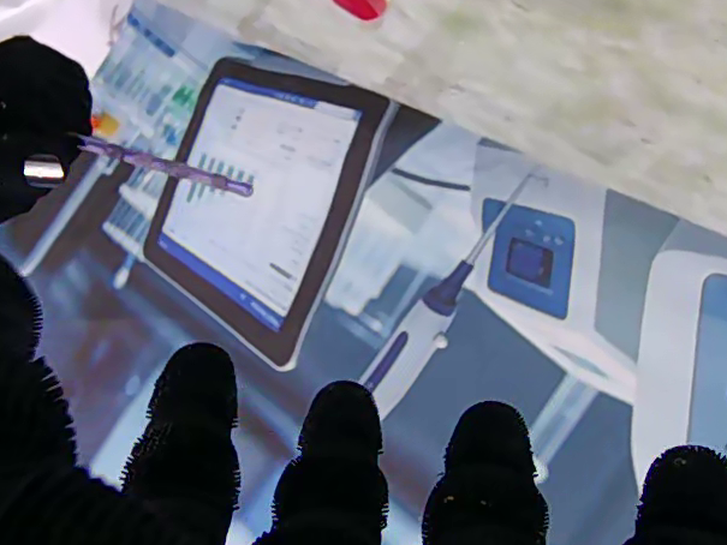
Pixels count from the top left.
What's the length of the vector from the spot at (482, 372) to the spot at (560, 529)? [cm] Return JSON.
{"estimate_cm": 16.4}
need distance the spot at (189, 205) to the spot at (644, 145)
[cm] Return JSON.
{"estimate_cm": 69.2}
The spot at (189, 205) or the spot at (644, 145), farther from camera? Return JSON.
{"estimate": "spot at (189, 205)"}
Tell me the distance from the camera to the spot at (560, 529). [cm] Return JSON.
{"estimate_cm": 61.8}
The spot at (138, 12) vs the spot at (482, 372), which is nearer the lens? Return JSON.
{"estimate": "spot at (482, 372)"}
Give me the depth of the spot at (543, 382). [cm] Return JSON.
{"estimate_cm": 67.1}
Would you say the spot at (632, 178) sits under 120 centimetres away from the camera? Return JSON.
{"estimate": true}
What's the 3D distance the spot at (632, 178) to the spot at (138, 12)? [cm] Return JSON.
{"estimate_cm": 101.7}
